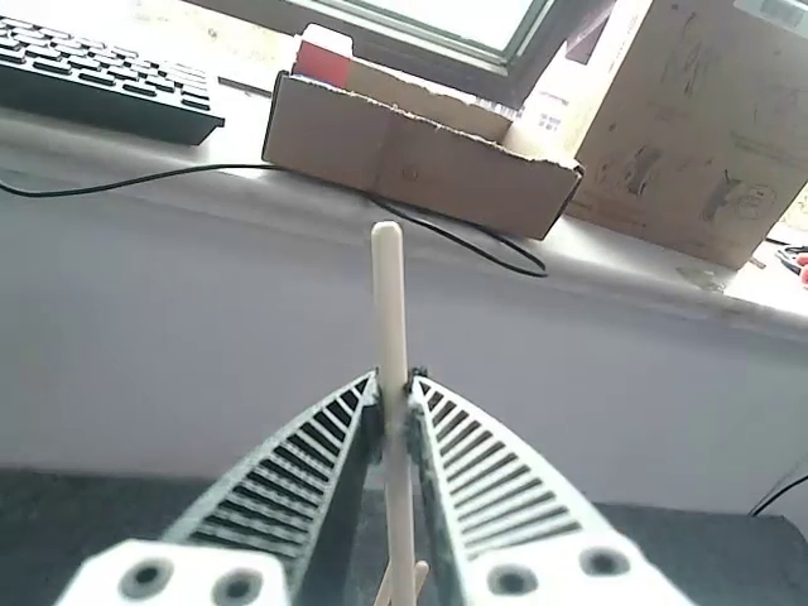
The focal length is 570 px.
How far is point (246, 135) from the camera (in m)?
0.37
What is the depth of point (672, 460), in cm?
57.9
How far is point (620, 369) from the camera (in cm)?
49.6
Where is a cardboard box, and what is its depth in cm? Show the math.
Pixel: (337, 135)
Opposite edges: (272, 112), (567, 199)
Apparent size = √((567 - 272)² + (199 - 112)²) = 308 px
Physical size ≈ 18.1 cm
Distance from the camera = focal length · physical size / apparent size = 570 · 18.1 / 308 = 33.5 cm
